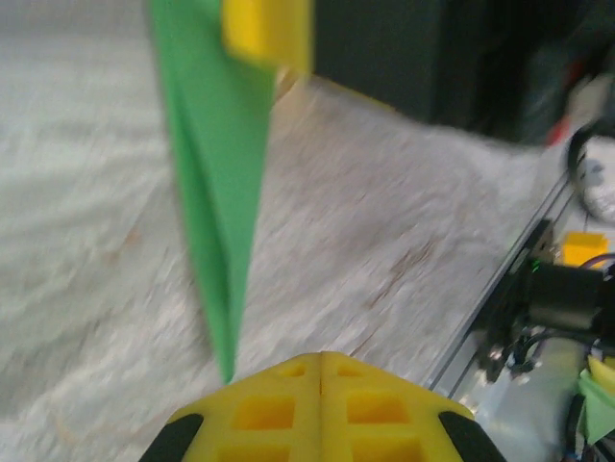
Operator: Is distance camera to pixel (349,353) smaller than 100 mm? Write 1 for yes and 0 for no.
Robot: 0
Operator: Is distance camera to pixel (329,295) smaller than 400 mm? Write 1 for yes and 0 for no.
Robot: 1
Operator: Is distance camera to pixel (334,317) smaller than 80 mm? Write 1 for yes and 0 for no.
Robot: 0
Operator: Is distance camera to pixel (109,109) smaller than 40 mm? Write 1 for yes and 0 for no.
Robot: 0
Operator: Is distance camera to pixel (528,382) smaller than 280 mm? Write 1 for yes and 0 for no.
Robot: 0
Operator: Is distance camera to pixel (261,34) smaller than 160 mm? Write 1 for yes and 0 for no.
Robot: 1
